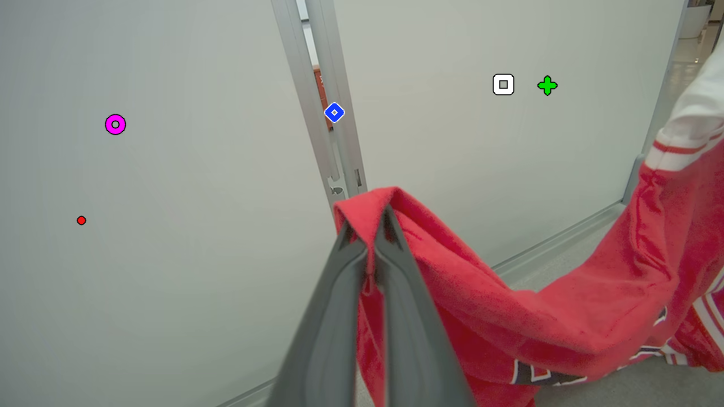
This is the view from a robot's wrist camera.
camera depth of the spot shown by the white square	19.8 inches.
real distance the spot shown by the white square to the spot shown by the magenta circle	23.6 inches.
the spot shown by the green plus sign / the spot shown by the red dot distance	31.7 inches.
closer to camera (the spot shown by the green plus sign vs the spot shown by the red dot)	The spot shown by the red dot.
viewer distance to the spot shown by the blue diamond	16.7 inches.
